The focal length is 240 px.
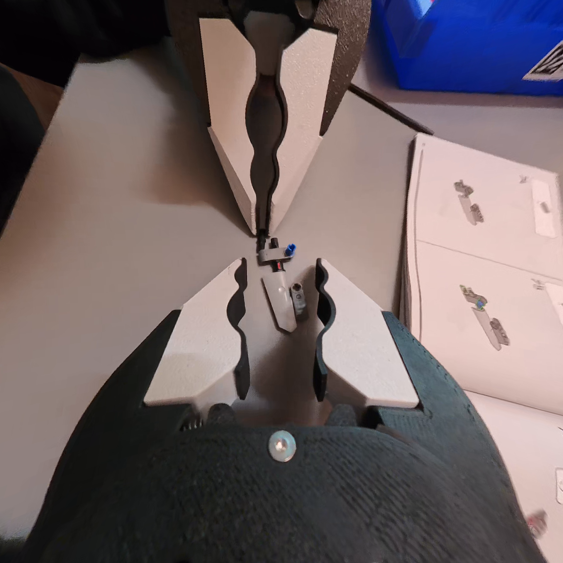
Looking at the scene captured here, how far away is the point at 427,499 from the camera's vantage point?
43 mm

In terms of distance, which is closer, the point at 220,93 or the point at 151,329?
the point at 220,93

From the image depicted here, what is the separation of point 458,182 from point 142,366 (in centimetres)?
24.4

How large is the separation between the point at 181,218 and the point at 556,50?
327mm

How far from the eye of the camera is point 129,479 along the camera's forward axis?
0.147 ft

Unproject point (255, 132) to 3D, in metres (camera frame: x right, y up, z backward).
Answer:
(-0.020, 0.119, -0.188)

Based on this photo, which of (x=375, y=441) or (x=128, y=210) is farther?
(x=128, y=210)

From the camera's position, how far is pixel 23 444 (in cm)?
11.8

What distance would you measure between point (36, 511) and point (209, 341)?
13.1 cm

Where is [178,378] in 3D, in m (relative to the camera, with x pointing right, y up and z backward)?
(-0.029, -0.028, -0.067)

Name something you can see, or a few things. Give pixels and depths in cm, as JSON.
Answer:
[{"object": "small lego assembly", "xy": [281, 292], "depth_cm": 15.0}, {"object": "open booklet", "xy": [487, 259], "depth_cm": 17.0}]

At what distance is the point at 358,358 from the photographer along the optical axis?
0.073 meters

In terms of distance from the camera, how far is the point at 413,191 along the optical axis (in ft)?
0.598

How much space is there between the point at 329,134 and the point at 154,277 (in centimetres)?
17.5

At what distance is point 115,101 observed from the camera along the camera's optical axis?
0.602ft

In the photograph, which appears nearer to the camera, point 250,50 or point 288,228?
point 250,50

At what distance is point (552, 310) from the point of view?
0.158 m

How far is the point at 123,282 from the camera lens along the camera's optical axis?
5.73 inches
